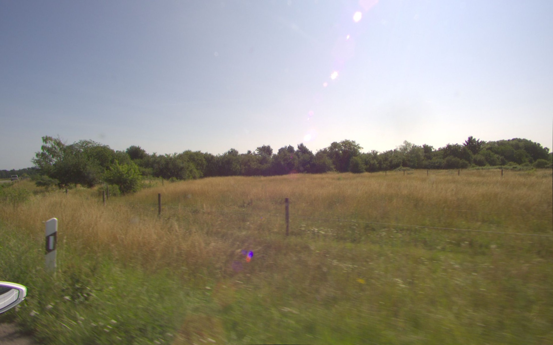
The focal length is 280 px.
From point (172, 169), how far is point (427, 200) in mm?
54138

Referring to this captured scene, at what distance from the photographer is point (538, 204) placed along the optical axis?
1287 cm

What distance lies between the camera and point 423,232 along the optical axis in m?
10.4

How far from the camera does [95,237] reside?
638cm

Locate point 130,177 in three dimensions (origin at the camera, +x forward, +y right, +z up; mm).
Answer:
(28973, -15041, 48)

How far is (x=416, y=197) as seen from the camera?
50.9ft

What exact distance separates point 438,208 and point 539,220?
136 inches

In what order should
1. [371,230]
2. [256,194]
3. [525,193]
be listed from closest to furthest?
[371,230] → [525,193] → [256,194]

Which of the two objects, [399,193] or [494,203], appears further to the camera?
[399,193]

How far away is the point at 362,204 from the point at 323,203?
2707mm

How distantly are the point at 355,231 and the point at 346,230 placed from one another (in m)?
0.29

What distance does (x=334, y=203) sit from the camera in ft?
53.8

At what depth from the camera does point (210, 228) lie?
8.87 meters

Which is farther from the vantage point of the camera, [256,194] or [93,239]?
[256,194]

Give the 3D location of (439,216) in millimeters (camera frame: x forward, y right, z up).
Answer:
(11711, 6714, -1554)

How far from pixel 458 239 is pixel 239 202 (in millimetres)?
13736

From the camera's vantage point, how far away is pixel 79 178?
42.0 meters

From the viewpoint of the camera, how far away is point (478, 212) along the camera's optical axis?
463 inches

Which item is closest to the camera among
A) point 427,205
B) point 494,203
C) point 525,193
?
point 427,205

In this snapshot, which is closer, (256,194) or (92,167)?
(256,194)

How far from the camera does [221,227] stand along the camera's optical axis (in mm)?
10818

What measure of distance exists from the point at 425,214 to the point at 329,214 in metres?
4.04

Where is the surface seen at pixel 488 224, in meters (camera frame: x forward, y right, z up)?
(10.80, 8.10, -1.72)
